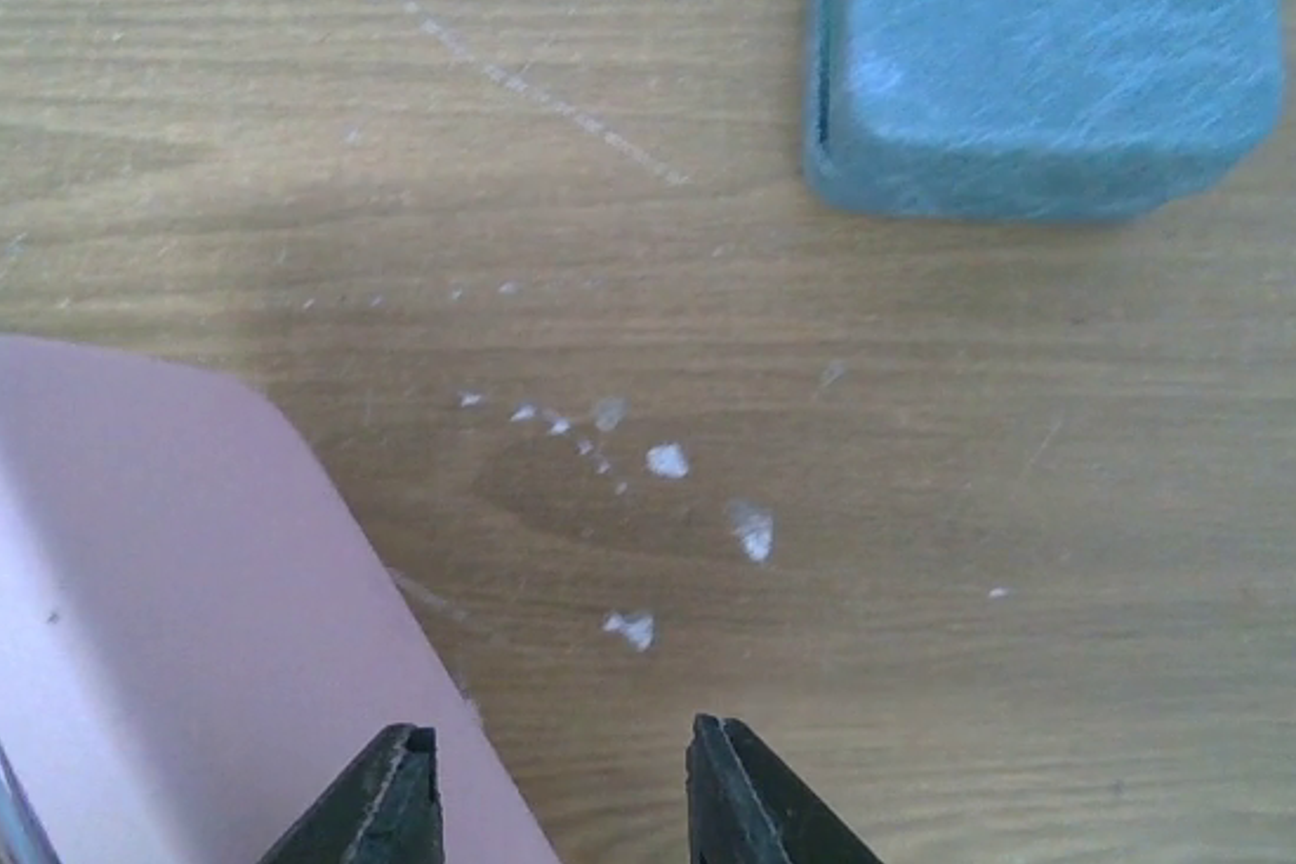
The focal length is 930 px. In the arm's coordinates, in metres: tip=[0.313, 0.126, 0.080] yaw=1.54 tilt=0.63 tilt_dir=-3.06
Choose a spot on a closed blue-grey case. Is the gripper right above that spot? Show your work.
Closed blue-grey case: pixel (1040, 43)
Spot straight below the gripper: (596, 708)
Offset right in the image ≈ 0.072 m
Offset up in the image ≈ 0.103 m
Image right, in the arm's axes = (cos(yaw), sin(yaw)) = (cos(1.54), sin(1.54)) = (0.031, 1.000)
Image up, in the arm's axes = (-sin(yaw), cos(yaw)) = (-1.000, 0.031)
Move = offset right × image right + offset up × image up = 0.072 × (0.031, 1.000) + 0.103 × (-1.000, 0.031) = (-0.101, 0.075) m
Goal = tip + move = (0.313, 0.126) + (-0.101, 0.075) = (0.212, 0.201) m
Distance to move = √((-0.101)² + 0.075²) = 0.126 m
Lined up (within 0.02 m)? 0.126 ≥ 0.02, so no
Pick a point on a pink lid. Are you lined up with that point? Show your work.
Pink lid: pixel (156, 596)
Spot straight below the gripper: (596, 708)
Offset right in the image ≈ -0.047 m
Offset up in the image ≈ 0.019 m
Image right, in the arm's axes = (cos(yaw), sin(yaw)) = (cos(1.54), sin(1.54)) = (0.031, 1.000)
Image up, in the arm's axes = (-sin(yaw), cos(yaw)) = (-1.000, 0.031)
Move = offset right × image right + offset up × image up = -0.047 × (0.031, 1.000) + 0.019 × (-1.000, 0.031) = (-0.020, -0.046) m
Goal = tip + move = (0.313, 0.126) + (-0.020, -0.046) = (0.293, 0.080) m
Distance to move = √((-0.020)² + (-0.046)²) = 0.050 m
Lined up (within 0.02 m)? 0.050 ≥ 0.02, so no
